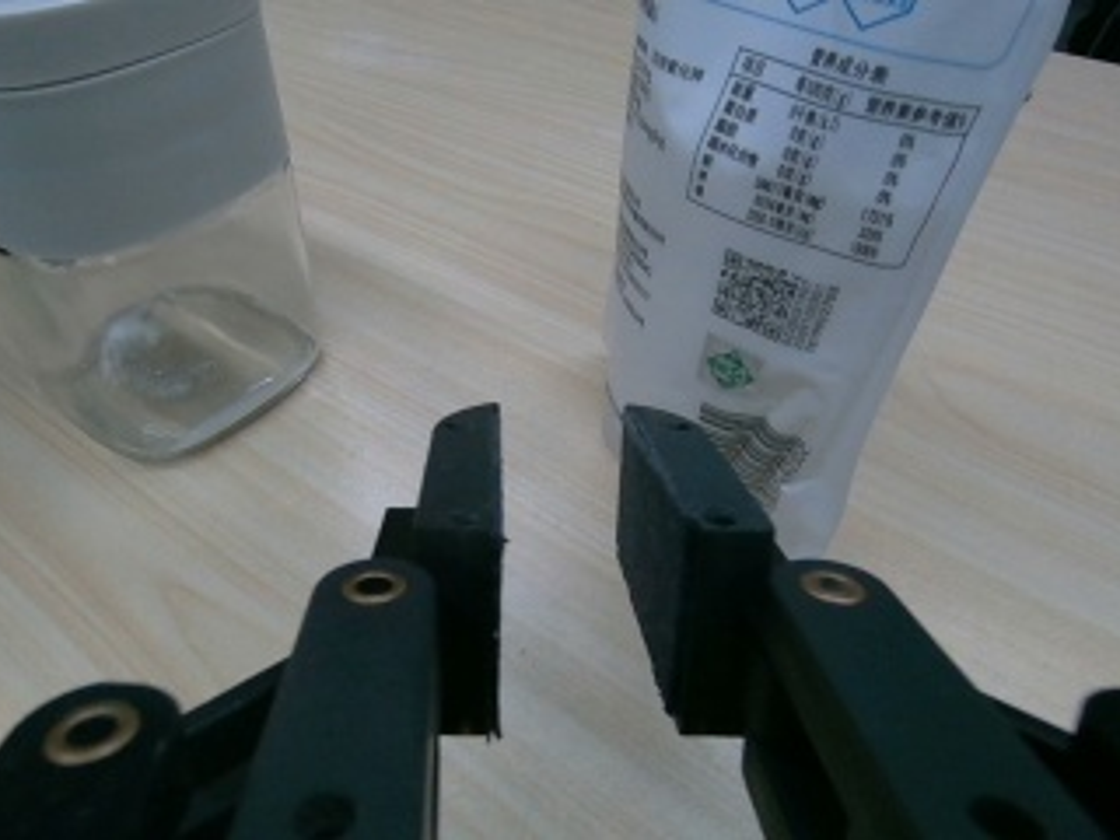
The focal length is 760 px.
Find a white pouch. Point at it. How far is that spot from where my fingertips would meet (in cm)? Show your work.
Where the fingertips would meet: at (555, 463), depth ≈ 11.2 cm
White pouch: at (824, 110), depth ≈ 11.5 cm
Ahead = object depth - fingertip depth = 11.5 - 11.2 = 0.3 cm
Right of the fingertips ≈ 4.1 cm
Down from the fingertips ≈ -5.4 cm
Total distance = √(ahead² + right² + down²) = √(0.3² + 4.1² + (-5.4)²) = 6.8 cm
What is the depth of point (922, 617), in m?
0.180
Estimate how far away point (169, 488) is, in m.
0.202
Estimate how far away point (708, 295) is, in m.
0.146
